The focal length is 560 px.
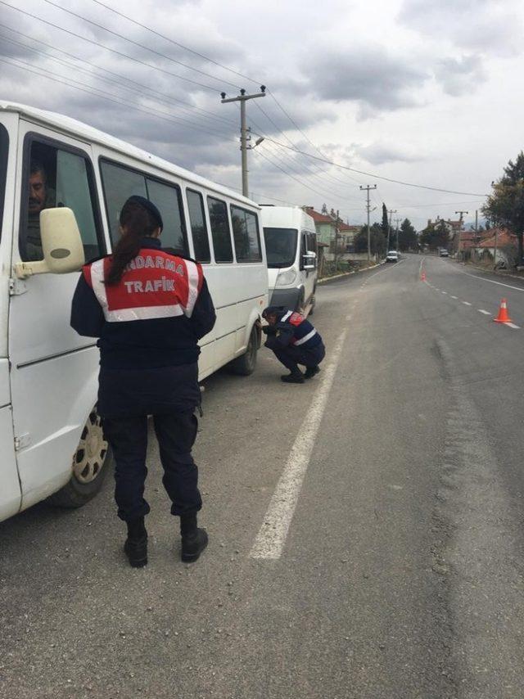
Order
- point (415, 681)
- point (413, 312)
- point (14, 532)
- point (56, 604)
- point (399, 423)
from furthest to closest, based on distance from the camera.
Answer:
point (413, 312)
point (399, 423)
point (14, 532)
point (56, 604)
point (415, 681)

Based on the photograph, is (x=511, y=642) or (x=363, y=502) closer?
(x=511, y=642)

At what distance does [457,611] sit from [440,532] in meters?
0.81

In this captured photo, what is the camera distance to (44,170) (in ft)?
10.6

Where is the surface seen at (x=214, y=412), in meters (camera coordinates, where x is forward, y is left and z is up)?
(6.35, 0.54, -0.72)

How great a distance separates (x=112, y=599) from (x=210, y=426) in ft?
9.89

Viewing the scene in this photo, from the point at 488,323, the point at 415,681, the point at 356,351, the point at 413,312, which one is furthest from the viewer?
the point at 413,312

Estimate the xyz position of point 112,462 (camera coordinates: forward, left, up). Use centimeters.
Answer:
(455, 121, -91)

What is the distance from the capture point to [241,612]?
2781 mm

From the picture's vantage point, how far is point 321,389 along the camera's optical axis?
7.45 metres

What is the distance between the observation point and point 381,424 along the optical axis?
5.83 m

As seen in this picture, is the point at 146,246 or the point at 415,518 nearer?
the point at 146,246

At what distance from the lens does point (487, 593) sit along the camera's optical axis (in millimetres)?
2949

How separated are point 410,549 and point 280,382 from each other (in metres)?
4.64

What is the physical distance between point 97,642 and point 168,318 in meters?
1.57

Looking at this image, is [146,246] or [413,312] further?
[413,312]

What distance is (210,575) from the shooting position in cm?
310

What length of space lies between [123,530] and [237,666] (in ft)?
4.72

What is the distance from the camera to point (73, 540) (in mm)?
3459

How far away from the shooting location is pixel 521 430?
18.4 feet

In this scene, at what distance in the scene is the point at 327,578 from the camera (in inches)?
121

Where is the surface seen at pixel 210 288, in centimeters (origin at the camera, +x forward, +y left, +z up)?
(602, 55, 65)

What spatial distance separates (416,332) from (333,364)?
4118 millimetres
